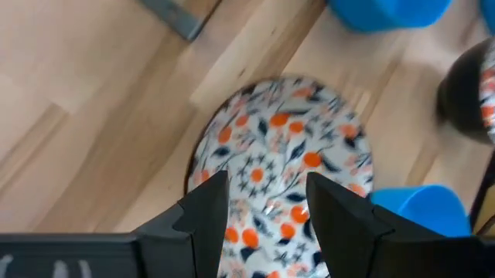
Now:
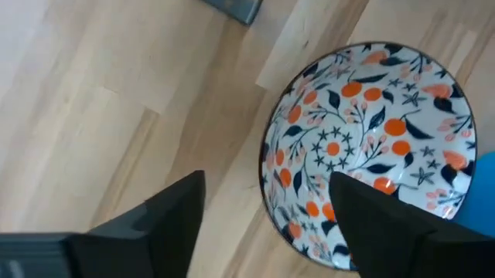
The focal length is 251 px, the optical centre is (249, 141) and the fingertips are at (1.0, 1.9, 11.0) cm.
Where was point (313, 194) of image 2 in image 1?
[234, 219]
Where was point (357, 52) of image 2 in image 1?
[289, 84]
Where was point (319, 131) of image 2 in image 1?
[245, 156]
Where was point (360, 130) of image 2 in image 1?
[282, 159]
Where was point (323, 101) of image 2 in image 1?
[253, 127]
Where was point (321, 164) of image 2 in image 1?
[244, 189]
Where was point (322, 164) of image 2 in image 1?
[245, 190]
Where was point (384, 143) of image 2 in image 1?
[302, 173]
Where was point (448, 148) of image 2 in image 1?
[352, 181]
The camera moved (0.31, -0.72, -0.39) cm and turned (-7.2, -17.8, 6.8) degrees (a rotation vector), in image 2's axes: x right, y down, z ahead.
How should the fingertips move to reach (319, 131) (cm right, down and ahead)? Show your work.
In image 1: (245, 156)
Lens distortion: small
Without the rotation = (245, 156) rotated by (7.2, 17.8, -6.8) degrees = (325, 120)
Parallax in y = 120 - 131 = -11 px
Pixels from centre = 120 - 141 = -21 px
Depth = (focal length · move down - pixels from centre · move ahead) / parallax = (251 · (-0.72) - (-21) · (-0.39)) / (-11) = (-180.72 - 8.19) / (-11) = -188.91 / (-11) = 17.2 cm
Right of the camera = (x - centre x) · depth / focal length = (319 - 249) · 17.2 / 251 = 4.8 cm
Down from the camera = (y - centre y) · depth / focal length = (131 - 141) · 17.2 / 251 = -0.7 cm
Offset = (right, down, depth) - fingertips = (4.8, -0.7, 17.2) - (1.0, 1.9, 11.0) = (3.8, -2.6, 6.2) cm
If I closed now, would that point be between the fingertips? no
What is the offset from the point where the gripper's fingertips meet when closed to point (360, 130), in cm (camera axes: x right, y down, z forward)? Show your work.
In image 1: (282, 159)
Lens distortion: small, but the parallax is too slight for a reliable depth
Estimated depth ≈ 17.4 cm
Right of the camera = (x - centre x) · depth / focal length = (360 - 249) · 17.4 / 251 = 7.7 cm
Down from the camera = (y - centre y) · depth / focal length = (130 - 141) · 17.4 / 251 = -0.8 cm
Offset = (right, down, depth) - fingertips = (7.7, -0.8, 17.4) - (1.0, 1.9, 11.0) = (6.7, -2.7, 6.4) cm
If I closed now, would that point be between the fingertips? no
